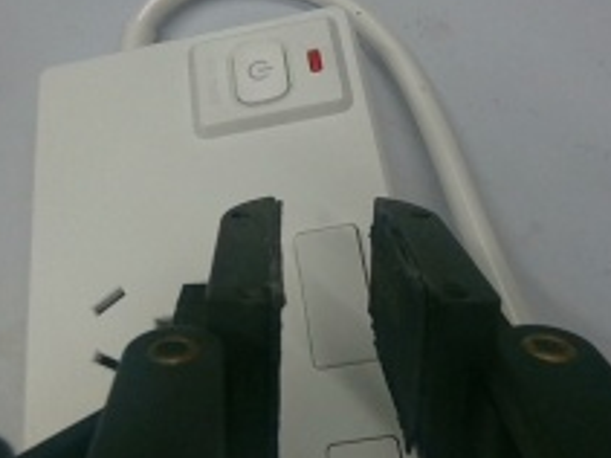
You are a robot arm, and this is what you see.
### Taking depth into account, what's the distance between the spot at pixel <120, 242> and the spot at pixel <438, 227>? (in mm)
80

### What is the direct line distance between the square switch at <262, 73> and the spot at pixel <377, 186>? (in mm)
41

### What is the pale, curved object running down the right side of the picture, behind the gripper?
a white cable

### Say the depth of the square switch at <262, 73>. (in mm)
153

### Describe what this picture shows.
A dark two-fingered gripper is held over a white power strip that has a power button, a small red indicator and a thick white cord, resting on a plain pale surface.

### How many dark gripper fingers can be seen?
There are two dark gripper fingers.

